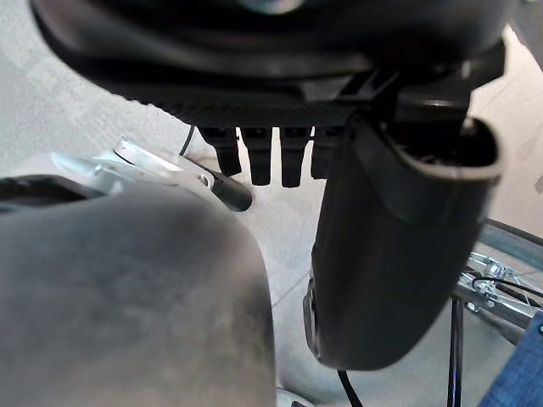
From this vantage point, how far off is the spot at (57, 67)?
64.0cm
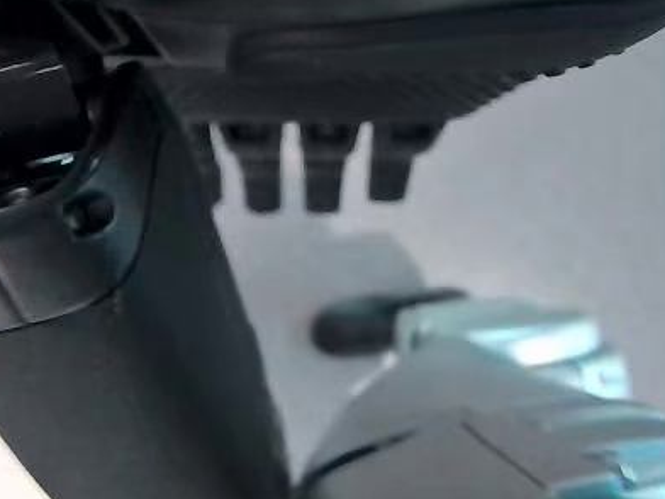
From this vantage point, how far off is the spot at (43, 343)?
5.6cm
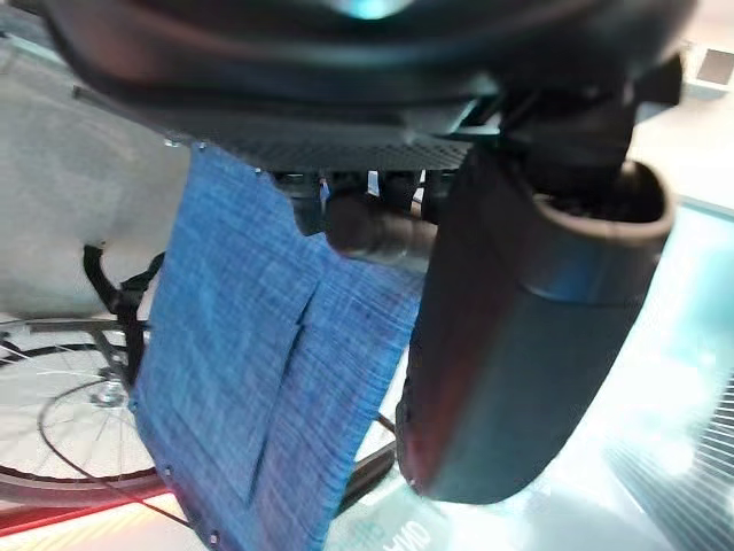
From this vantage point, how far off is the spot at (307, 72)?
4.7cm
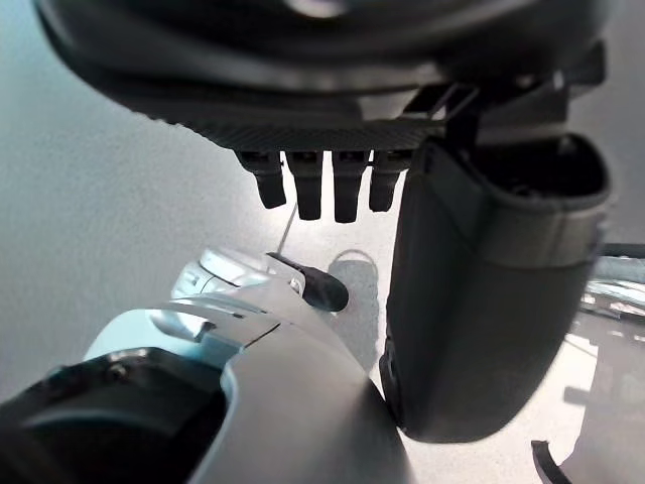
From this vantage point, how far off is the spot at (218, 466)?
5.3cm
